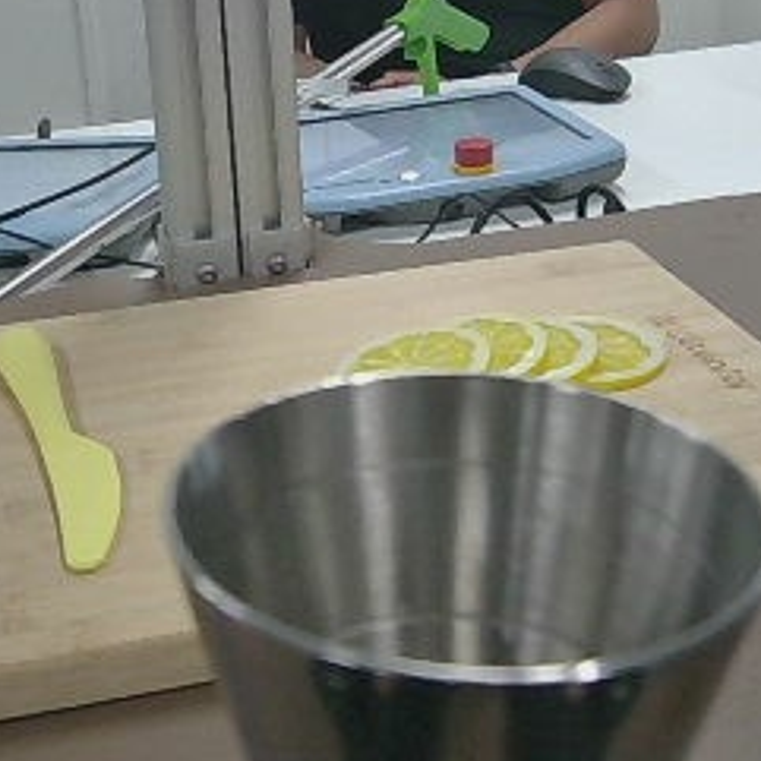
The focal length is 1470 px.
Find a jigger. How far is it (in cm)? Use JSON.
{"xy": [478, 592], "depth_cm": 14.2}
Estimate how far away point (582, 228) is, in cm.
72.0
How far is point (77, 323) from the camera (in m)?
0.597
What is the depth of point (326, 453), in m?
0.137
